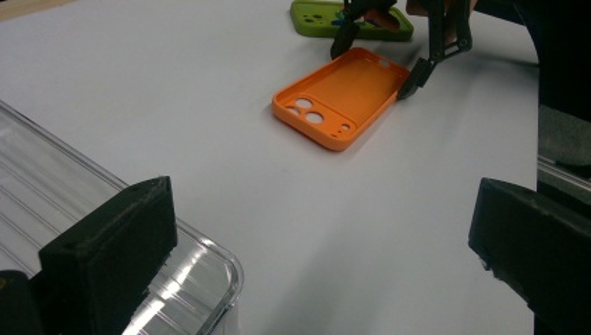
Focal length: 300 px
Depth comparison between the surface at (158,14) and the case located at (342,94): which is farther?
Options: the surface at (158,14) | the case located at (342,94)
the surface at (158,14)
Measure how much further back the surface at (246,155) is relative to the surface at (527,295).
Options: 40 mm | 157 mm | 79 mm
157 mm
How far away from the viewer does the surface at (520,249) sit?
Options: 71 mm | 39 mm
71 mm
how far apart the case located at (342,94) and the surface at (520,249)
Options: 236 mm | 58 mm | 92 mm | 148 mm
236 mm
